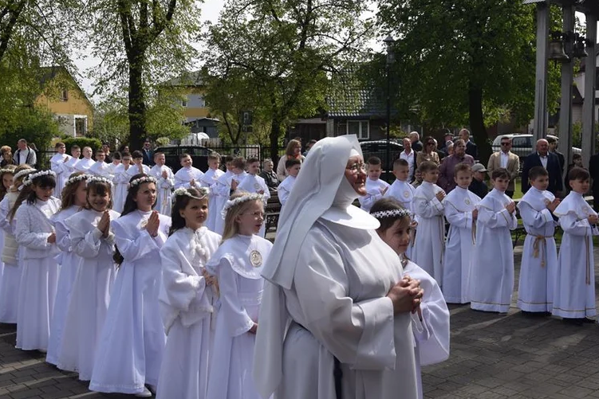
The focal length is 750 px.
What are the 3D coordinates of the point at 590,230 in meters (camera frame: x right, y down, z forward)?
(3.68, 0.39, 9.47)

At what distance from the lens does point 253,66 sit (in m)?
30.9

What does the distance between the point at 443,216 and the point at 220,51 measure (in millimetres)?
21521

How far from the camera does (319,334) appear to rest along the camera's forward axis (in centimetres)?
339

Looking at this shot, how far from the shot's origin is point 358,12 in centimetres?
3177

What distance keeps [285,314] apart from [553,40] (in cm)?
1346

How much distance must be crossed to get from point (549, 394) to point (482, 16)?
21833 mm

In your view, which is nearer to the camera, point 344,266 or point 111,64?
point 344,266

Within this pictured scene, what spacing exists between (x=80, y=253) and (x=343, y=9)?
26381 mm

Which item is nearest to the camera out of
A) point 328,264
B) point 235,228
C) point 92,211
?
point 328,264

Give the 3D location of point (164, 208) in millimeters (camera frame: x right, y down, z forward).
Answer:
(-3534, 230, 19511)

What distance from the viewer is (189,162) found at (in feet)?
61.6

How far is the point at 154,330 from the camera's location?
6897 millimetres

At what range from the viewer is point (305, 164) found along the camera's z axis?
3591 mm

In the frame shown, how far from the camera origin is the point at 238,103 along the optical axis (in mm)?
32611

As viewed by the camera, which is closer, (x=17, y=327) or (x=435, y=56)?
(x=17, y=327)

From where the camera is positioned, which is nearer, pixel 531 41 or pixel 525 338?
pixel 525 338

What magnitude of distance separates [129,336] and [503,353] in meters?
4.04

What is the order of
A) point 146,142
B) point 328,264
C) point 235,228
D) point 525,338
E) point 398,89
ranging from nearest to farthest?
point 328,264 < point 235,228 < point 525,338 < point 146,142 < point 398,89

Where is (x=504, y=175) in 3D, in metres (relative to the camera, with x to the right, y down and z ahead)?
(2.81, -0.33, 10.25)

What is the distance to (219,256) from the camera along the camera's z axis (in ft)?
18.0

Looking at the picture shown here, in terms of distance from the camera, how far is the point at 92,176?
7.70 m

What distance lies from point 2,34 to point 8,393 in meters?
20.5
